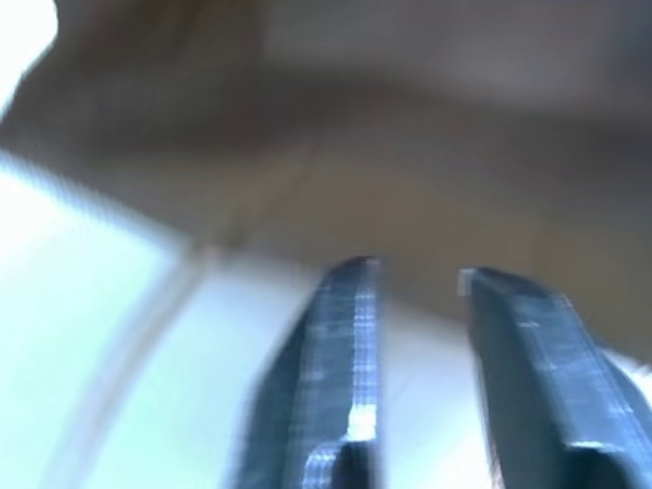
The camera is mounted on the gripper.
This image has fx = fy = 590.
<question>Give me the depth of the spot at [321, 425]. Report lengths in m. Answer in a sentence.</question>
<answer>Seen from the camera, the spot at [321, 425] lies at a depth of 0.060 m.</answer>
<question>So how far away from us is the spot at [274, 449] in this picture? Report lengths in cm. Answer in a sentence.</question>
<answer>From the viewpoint of this photo, the spot at [274, 449] is 6.0 cm away.</answer>
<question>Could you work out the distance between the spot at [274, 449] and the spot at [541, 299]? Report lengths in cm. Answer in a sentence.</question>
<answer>The vector from the spot at [274, 449] to the spot at [541, 299] has a length of 4.0 cm.</answer>
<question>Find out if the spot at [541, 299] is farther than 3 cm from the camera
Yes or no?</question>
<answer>Yes</answer>
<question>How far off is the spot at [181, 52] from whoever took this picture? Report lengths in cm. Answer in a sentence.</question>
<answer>The camera sees the spot at [181, 52] at a depth of 21.5 cm.</answer>
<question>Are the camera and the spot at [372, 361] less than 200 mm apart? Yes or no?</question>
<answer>Yes</answer>
